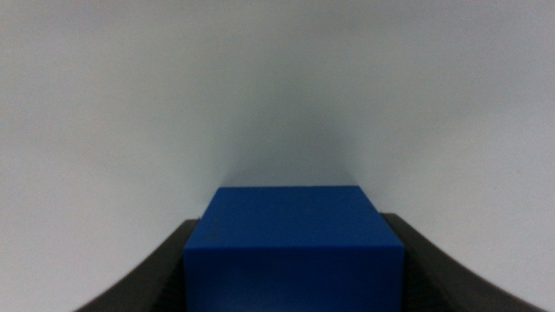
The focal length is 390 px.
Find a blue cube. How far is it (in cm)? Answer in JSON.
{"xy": [293, 251], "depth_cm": 9.6}
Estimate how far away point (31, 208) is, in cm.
14.0
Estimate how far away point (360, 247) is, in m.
0.096
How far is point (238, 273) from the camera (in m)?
0.097
